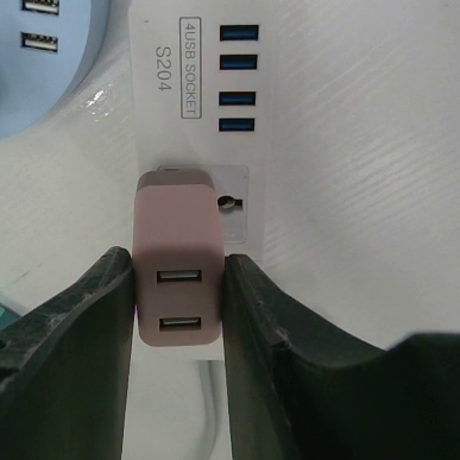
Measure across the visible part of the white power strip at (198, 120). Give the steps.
True span ≈ 4.6 cm
Edges: (137, 120), (270, 120)
Span in pixels = 270 − 137 = 133 px
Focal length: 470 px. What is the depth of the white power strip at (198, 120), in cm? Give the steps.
Depth = focal length × true span / span in pixels = 470 × 4.6 / 133 = 16.3 cm
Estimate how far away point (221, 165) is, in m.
0.170
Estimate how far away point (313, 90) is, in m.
0.186
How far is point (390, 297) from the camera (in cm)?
23.2
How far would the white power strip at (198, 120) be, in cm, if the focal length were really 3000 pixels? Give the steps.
Depth = focal length × true span / span in pixels = 3000 × 4.6 / 133 = 103.8 cm
